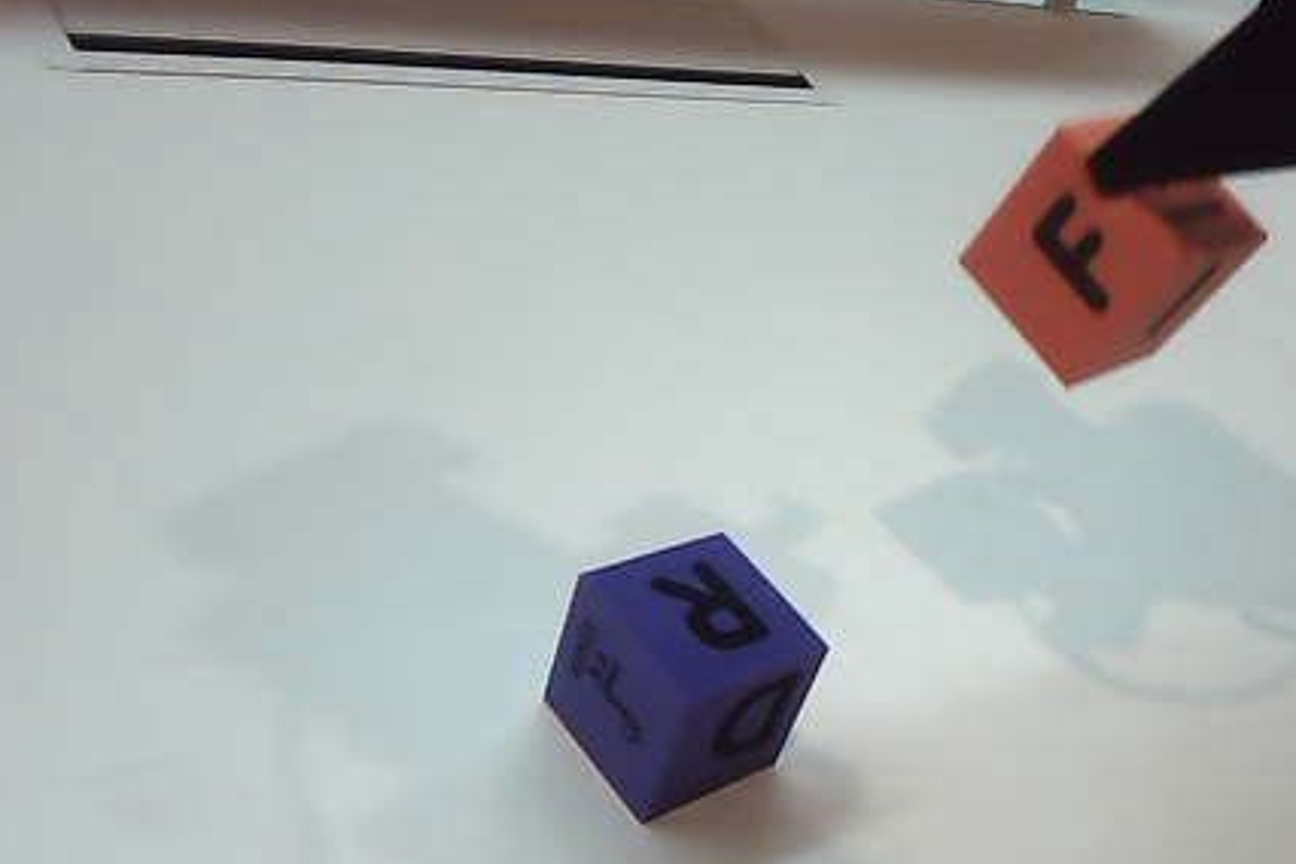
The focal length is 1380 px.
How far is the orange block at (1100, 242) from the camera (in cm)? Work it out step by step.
Actual size: about 5.8 cm
Edge pixels: (1026, 168), (1181, 323)
Size in the image = sqrt((1181 - 1026)^2 + (323 - 168)^2) = 219 px
Distance = focal length * actual size / size in the image = 1380 * 5.8 / 219 = 36.5 cm
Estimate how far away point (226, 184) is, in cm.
52.9
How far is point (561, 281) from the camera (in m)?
0.556
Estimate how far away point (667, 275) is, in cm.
58.7
